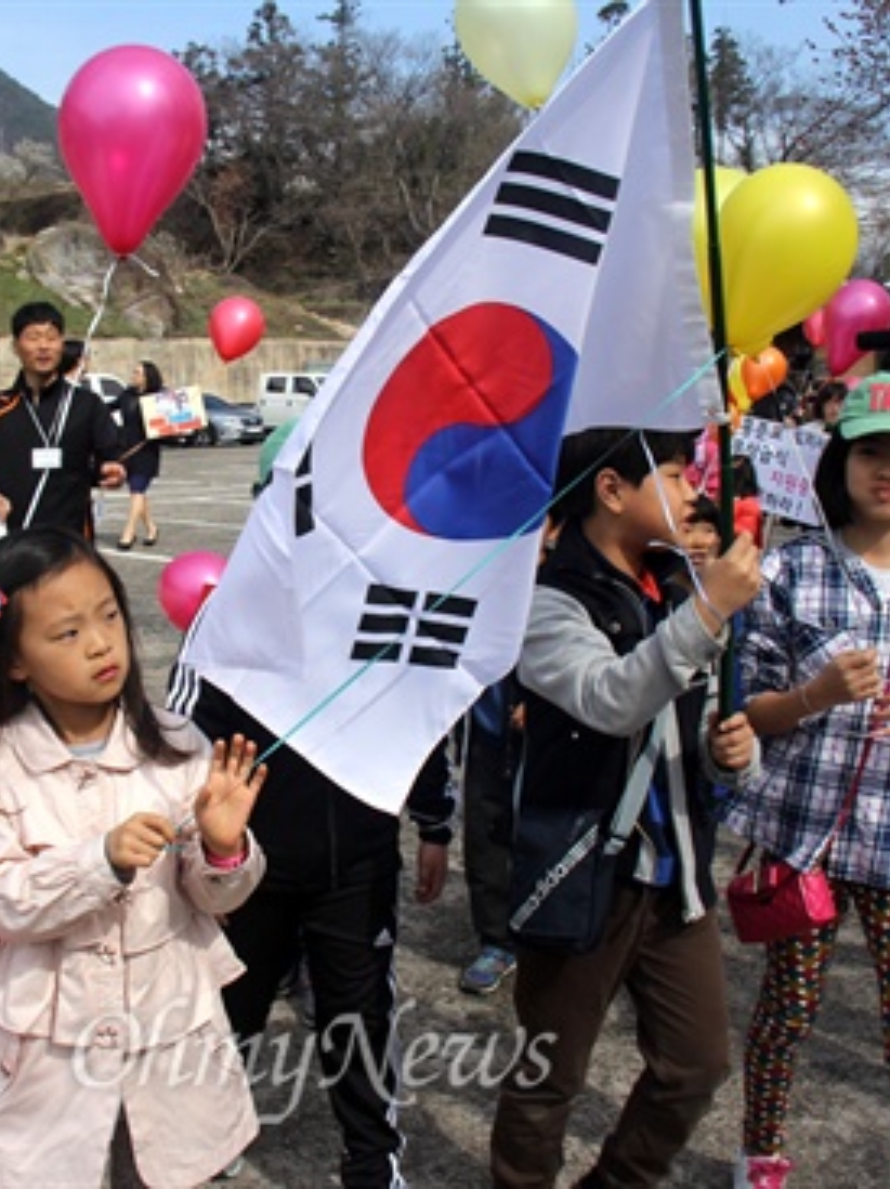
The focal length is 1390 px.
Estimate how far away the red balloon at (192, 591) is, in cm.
419.5
